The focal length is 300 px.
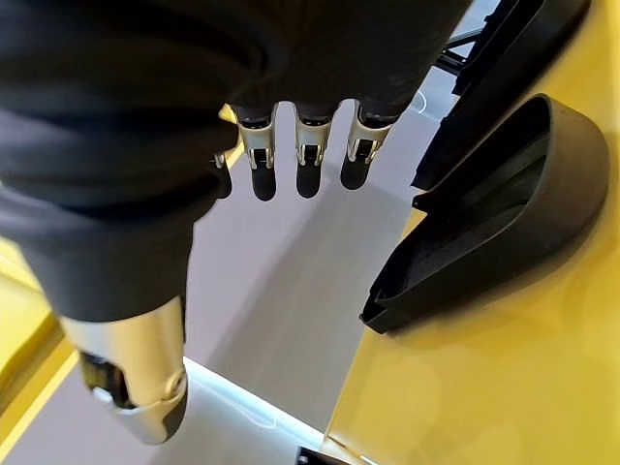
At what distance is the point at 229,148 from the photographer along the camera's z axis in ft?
0.212

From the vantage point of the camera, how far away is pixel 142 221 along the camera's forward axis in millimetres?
56

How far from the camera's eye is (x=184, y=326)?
0.261 feet

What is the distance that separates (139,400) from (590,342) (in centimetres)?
18.1

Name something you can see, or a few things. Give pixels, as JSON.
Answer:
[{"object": "black curved shell", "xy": [494, 219]}]

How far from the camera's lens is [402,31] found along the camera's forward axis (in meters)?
0.064

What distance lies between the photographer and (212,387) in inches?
27.05

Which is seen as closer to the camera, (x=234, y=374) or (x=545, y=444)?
(x=545, y=444)

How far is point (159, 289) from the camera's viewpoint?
67 mm

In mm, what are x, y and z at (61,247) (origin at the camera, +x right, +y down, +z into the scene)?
(-41, 0, 54)

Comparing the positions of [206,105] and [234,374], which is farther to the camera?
[234,374]

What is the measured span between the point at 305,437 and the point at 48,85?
771 mm

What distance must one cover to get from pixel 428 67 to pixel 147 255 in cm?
8.0

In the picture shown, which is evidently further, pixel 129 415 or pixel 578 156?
pixel 578 156

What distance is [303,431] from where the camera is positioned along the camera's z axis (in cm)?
67.7

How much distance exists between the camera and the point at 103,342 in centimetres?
6.9

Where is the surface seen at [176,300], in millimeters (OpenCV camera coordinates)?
(-28, 13, 72)

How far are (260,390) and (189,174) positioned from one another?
73.0 centimetres
